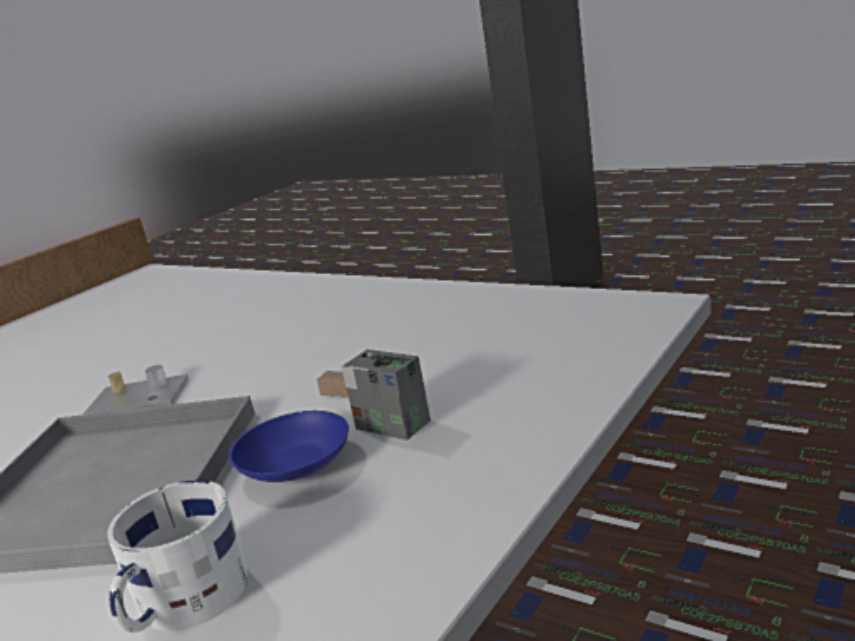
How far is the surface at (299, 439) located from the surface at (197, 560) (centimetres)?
26.4

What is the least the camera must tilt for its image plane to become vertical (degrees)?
21

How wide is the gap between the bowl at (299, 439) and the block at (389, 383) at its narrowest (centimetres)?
1.8

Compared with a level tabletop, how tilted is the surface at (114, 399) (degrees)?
2

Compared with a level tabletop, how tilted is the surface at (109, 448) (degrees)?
0

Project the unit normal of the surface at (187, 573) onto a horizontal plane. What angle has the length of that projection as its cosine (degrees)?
1

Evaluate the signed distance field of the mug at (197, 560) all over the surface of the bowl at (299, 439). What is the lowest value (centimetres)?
8.3

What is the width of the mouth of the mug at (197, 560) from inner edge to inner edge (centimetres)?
8.6

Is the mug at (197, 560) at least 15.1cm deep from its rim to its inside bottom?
No

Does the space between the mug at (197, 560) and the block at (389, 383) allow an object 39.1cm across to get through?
No

